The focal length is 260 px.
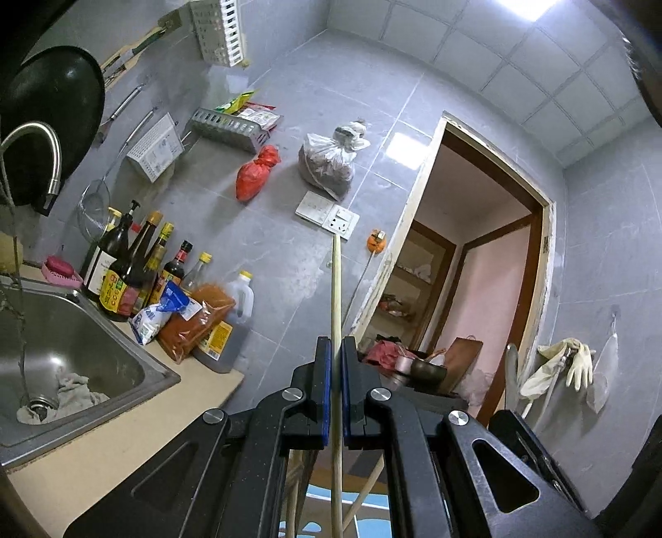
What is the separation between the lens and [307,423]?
0.074 meters

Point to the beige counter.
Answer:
(116,447)

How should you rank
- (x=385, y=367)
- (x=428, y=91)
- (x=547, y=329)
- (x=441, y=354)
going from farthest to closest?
(x=385, y=367), (x=441, y=354), (x=428, y=91), (x=547, y=329)

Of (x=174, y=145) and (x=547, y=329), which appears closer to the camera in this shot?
(x=174, y=145)

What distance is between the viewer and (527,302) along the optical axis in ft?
2.900

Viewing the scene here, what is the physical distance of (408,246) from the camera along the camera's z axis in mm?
2237

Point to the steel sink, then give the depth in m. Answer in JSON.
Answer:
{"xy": [124, 356], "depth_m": 0.346}

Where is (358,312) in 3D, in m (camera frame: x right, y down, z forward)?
(0.075, 0.093, 0.710)

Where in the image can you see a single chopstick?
(336, 298)

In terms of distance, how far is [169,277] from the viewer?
1.860 ft

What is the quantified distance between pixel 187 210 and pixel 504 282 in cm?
166.7

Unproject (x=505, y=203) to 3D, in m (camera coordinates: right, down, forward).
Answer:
(1.351, -0.594, 1.586)

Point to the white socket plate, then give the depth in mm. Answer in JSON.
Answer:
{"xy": [328, 210], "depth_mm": 718}

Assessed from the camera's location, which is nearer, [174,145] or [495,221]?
[174,145]

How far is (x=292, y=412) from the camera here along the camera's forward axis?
77mm

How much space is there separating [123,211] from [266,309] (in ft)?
1.693

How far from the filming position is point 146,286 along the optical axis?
0.510m

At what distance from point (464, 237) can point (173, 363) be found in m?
2.343

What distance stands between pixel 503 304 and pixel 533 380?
2.269ft

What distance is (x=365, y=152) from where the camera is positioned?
2.534 feet

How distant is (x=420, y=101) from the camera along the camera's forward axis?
857 mm
